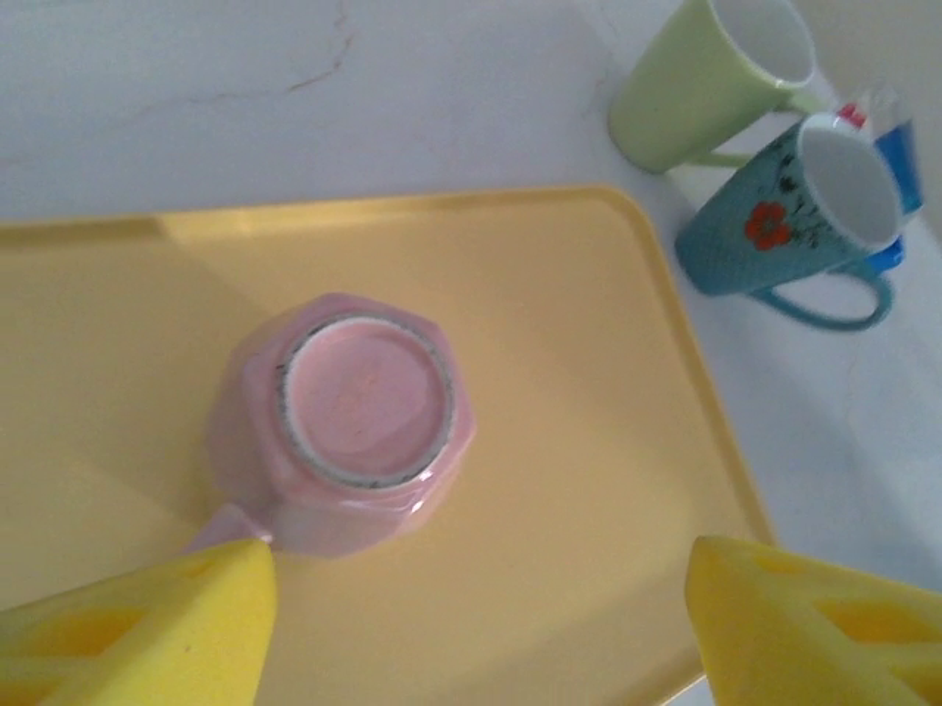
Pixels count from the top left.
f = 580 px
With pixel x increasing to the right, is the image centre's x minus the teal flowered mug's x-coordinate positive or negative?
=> Negative
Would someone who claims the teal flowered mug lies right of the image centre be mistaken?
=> No
